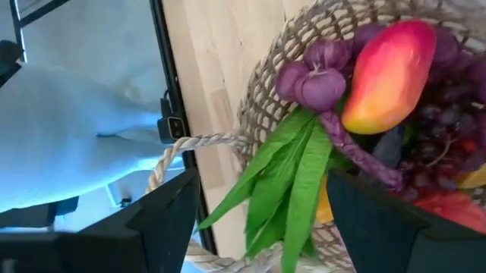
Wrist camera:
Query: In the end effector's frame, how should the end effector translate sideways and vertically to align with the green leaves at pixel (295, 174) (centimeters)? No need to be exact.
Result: Right: 5 cm and down: 7 cm
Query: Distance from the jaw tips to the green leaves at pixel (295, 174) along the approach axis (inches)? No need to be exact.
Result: 5 in
